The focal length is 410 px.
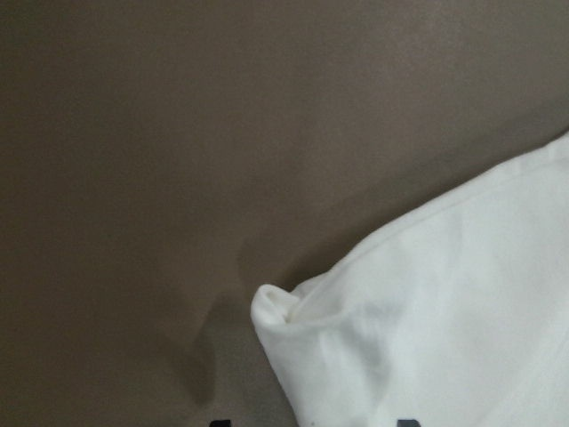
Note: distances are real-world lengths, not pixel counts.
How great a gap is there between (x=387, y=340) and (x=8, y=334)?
14.2 centimetres

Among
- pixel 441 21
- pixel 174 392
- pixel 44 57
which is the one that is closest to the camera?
pixel 44 57

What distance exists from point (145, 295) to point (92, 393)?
40 millimetres

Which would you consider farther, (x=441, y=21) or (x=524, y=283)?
(x=524, y=283)

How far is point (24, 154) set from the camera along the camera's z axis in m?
0.14

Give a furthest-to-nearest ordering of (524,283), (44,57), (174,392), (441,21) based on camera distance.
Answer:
(524,283)
(441,21)
(174,392)
(44,57)

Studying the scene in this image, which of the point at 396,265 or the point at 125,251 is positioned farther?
the point at 396,265

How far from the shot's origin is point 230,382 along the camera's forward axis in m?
0.17

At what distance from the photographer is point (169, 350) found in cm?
15.6

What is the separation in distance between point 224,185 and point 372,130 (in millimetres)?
67

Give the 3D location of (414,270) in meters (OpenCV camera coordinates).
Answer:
(0.056, 0.024, 0.179)

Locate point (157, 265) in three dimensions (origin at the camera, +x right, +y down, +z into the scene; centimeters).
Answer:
(-4.7, 1.8, 15.2)

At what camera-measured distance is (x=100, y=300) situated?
147 millimetres

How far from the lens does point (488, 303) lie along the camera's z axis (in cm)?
19.6

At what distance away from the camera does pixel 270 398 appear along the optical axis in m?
0.17

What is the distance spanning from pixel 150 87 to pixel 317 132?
0.213 feet

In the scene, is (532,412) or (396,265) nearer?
(396,265)

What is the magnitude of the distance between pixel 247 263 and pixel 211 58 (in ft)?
0.26

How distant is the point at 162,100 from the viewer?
147 millimetres

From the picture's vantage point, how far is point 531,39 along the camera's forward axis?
19.4cm

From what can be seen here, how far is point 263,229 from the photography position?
163mm

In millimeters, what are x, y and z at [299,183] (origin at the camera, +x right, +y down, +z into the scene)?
(6, -13, 166)

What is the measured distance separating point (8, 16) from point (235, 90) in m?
0.08
